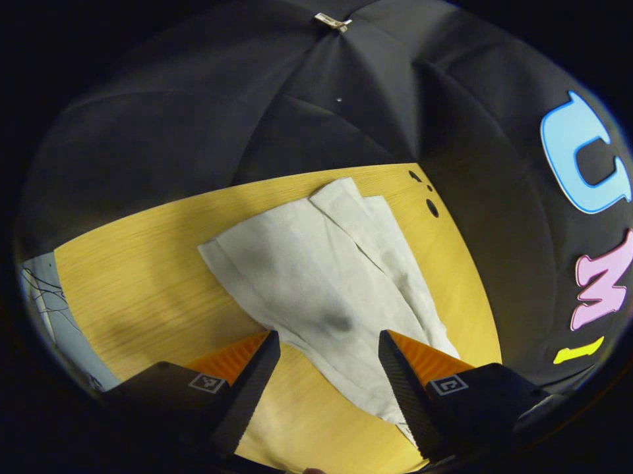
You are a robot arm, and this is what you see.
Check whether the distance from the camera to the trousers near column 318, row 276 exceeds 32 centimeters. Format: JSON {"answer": false}
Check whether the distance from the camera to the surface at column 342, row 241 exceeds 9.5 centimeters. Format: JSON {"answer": true}
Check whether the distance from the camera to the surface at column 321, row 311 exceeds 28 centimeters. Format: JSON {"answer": false}
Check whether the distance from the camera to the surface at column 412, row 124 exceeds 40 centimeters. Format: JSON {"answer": true}
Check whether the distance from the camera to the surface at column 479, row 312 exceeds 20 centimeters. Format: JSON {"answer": true}
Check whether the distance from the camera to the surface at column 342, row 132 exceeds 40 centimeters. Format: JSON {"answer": true}
